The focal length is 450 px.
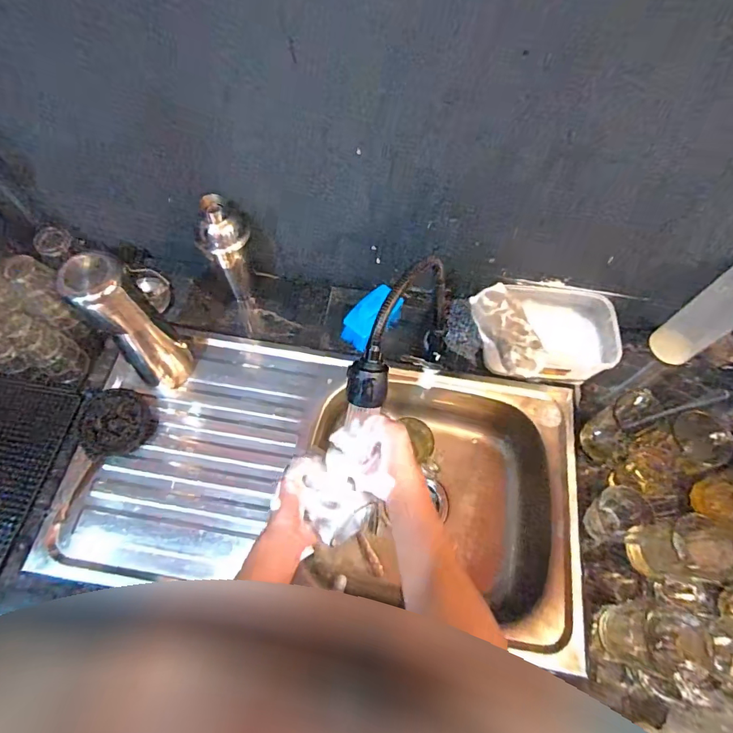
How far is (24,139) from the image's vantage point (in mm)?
657

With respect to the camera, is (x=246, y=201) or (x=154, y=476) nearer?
(x=154, y=476)

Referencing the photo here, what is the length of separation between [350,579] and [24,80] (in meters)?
0.873

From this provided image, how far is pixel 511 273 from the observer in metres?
0.731

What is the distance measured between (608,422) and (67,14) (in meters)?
0.948

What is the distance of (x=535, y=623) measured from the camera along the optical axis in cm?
60.1

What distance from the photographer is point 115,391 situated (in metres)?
0.682

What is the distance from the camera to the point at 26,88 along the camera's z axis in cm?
62.9

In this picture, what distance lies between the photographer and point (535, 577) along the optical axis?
2.164 feet

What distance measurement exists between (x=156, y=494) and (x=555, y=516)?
587mm

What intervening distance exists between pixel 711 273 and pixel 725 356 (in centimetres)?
18.7

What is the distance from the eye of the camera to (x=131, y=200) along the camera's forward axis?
74.9cm

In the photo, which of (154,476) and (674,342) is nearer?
(154,476)

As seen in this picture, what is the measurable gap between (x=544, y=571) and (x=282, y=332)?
55.6 centimetres

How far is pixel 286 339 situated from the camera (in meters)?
0.787

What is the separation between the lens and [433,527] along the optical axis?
0.502 m

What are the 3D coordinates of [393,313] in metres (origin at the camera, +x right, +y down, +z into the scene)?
(0.048, -0.093, 0.790)

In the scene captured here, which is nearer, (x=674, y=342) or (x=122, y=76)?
(x=122, y=76)

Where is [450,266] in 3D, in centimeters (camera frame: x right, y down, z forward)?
(13.6, -16.3, 73.8)

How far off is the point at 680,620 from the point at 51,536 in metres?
0.837

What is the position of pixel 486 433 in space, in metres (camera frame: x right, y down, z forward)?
(0.211, 0.117, 0.794)
